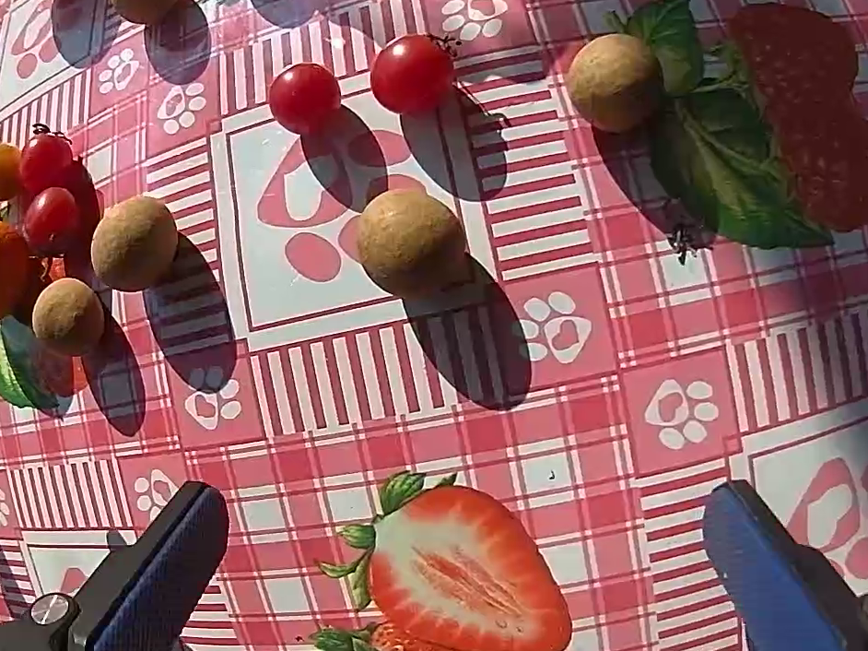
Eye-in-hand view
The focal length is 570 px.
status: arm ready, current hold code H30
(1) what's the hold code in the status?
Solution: it's H30
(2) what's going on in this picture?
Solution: a gripper is over a pink and white patterned tablecloth with round brown fruits and small red tomatoes scattered on it.
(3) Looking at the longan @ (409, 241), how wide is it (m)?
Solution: 0.026 metres
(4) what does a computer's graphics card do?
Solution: it handles drawing the images that show up on the screen.
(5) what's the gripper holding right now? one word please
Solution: nothing
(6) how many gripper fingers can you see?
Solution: two
